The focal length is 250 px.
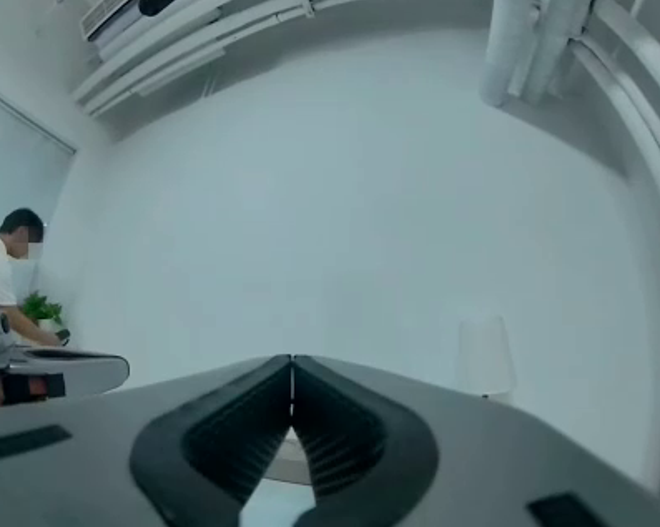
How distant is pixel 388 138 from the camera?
36.00 inches

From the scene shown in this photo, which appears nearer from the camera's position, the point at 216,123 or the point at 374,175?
the point at 374,175

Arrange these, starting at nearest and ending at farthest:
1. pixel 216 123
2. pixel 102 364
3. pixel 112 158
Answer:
pixel 102 364
pixel 216 123
pixel 112 158

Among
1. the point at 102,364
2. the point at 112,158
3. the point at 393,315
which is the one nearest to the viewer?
the point at 102,364

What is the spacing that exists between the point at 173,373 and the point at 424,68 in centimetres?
175.7

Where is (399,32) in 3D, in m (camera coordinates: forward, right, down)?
(1.048, 0.440, -1.265)

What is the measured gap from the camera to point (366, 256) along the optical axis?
834mm

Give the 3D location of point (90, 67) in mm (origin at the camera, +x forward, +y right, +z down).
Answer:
(1086, -1910, -1531)

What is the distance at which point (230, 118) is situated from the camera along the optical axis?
116.4 cm

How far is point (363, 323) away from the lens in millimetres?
789

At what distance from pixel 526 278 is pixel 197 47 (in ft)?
6.348

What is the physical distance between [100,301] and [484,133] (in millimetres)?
2045

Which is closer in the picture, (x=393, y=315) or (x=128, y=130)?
(x=393, y=315)

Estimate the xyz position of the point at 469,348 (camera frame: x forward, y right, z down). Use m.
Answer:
(0.579, 0.338, 0.210)

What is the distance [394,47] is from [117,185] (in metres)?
1.967

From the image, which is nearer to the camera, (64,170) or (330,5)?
(330,5)

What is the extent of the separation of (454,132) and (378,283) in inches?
25.88

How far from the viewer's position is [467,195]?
79.9 cm

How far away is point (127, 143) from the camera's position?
4.662 ft

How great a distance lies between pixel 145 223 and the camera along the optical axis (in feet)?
3.704

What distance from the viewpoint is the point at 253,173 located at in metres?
1.025

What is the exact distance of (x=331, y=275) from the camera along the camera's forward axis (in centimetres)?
84.7

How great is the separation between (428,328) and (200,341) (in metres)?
0.812
